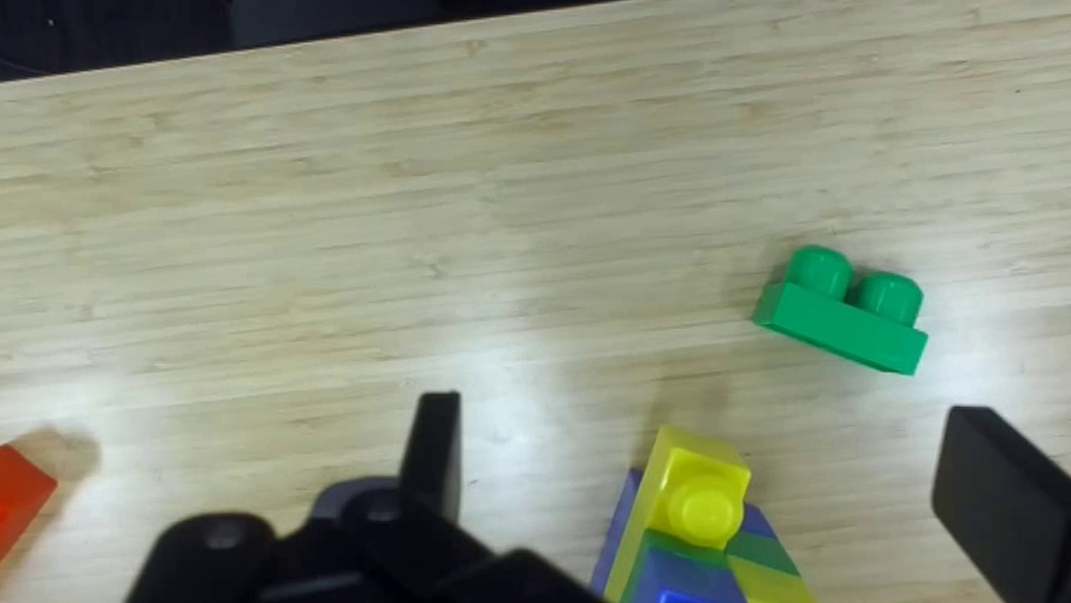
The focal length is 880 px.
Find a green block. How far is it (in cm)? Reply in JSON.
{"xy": [841, 324], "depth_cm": 37.5}
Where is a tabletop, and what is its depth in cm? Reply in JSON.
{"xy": [260, 248], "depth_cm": 40.8}
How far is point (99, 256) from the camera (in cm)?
41.0
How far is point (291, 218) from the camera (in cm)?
40.5
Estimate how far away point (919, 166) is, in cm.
39.6
